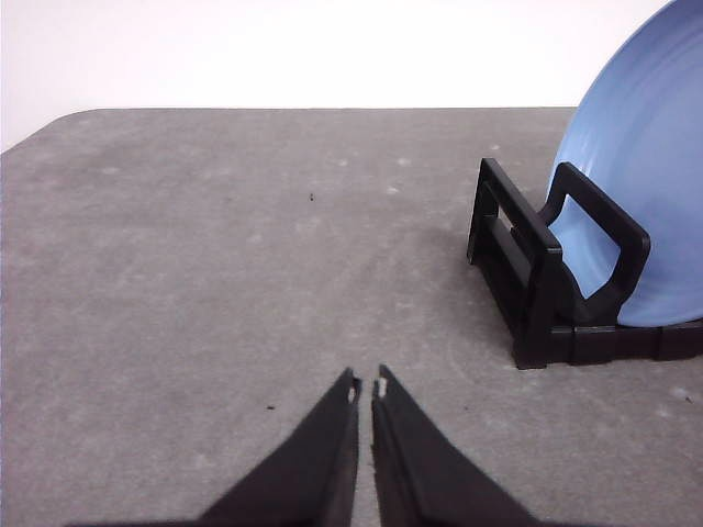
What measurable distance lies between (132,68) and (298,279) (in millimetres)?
485

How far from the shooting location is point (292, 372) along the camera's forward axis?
27.7 cm

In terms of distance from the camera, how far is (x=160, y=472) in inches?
8.89

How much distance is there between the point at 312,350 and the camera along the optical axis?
29.2 centimetres

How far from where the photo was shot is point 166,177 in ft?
1.632

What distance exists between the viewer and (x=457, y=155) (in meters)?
0.552

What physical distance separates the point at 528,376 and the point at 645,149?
17.1 centimetres

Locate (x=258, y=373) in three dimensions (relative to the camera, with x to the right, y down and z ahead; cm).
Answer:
(-5.9, 6.2, 27.6)

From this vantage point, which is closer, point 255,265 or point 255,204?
point 255,265

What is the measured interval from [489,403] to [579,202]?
143 mm

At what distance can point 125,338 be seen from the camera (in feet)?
0.982

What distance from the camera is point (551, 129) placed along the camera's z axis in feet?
2.057

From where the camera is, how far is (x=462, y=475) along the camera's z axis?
0.078 metres

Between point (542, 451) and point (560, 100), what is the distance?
594 mm

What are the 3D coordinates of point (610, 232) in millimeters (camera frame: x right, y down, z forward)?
(136, -17, 278)

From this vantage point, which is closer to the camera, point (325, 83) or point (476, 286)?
point (476, 286)

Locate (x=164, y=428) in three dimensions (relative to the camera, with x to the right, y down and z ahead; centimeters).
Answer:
(-9.8, 8.1, 24.5)

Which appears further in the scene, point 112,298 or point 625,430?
point 112,298

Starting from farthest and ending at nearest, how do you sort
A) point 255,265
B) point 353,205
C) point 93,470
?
point 353,205 > point 255,265 > point 93,470

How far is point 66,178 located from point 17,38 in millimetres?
293

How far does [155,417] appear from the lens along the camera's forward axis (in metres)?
0.251

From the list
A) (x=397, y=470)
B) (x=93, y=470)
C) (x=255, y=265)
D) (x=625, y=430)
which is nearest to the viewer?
(x=397, y=470)

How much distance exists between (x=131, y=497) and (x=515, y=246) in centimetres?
24.4
